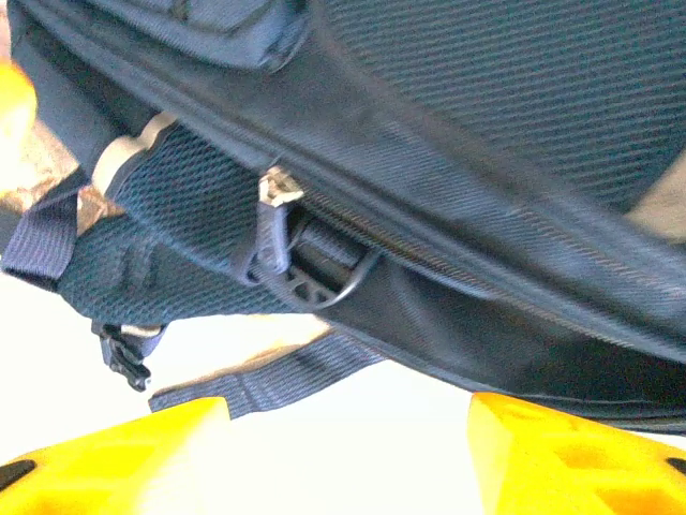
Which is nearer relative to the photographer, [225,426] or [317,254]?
[225,426]

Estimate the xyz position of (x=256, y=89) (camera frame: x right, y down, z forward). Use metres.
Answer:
(-0.030, -0.057, 0.142)

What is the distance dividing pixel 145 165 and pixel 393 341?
0.116 m

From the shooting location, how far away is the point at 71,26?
0.548 feet

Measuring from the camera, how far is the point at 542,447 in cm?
6.7

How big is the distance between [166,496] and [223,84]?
0.417ft

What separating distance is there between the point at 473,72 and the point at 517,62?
0.042ft

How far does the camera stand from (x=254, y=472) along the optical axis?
0.221m

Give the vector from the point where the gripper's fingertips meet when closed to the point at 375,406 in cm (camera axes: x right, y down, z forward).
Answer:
(1.4, 3.9, 11.6)

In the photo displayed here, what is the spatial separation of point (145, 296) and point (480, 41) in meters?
0.170

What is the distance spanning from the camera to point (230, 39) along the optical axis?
0.141 metres

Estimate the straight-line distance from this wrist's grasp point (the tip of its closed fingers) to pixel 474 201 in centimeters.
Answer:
7.0

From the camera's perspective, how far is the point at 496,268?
0.124 m

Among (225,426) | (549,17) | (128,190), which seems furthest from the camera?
(128,190)

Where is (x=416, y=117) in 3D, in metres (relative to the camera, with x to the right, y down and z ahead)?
(0.022, -0.042, 0.126)

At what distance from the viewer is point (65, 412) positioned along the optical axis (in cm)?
24.0

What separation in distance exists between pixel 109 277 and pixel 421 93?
0.161 m

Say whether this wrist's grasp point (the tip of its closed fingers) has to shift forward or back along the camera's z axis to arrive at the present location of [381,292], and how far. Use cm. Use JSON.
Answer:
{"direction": "forward", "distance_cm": 6.0}

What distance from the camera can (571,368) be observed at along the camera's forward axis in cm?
13.8

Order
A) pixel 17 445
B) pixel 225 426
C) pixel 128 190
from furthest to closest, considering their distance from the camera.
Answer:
1. pixel 17 445
2. pixel 128 190
3. pixel 225 426

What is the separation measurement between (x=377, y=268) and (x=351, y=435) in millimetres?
104

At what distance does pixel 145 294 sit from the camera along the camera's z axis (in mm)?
191

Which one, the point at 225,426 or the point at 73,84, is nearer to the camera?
the point at 225,426

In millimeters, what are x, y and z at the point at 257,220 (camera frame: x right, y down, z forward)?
(-32, -13, 153)

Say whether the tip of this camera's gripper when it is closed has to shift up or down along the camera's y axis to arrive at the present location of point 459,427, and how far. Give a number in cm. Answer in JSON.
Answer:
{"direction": "down", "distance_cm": 4.7}

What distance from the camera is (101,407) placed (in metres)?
0.236

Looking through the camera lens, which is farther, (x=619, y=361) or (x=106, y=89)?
(x=106, y=89)
